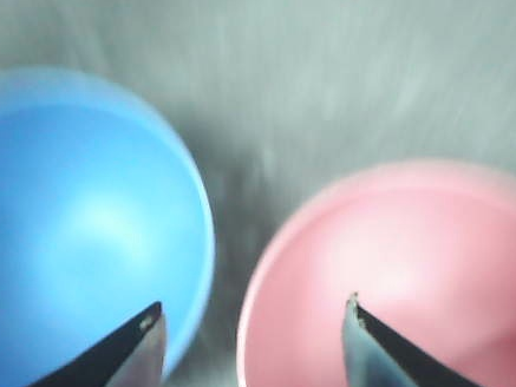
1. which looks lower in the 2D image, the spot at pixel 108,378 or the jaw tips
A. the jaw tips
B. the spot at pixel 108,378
B
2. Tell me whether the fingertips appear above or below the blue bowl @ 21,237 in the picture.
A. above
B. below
B
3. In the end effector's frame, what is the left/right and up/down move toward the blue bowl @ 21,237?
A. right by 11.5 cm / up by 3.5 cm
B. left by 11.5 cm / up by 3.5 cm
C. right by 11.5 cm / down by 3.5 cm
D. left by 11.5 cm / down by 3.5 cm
D
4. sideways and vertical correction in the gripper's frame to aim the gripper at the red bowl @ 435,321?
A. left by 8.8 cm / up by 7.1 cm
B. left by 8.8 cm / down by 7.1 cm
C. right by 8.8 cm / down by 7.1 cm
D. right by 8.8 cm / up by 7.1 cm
C
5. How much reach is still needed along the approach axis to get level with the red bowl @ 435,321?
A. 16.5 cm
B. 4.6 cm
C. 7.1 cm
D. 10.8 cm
D
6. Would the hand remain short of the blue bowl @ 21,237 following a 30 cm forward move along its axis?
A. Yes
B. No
B
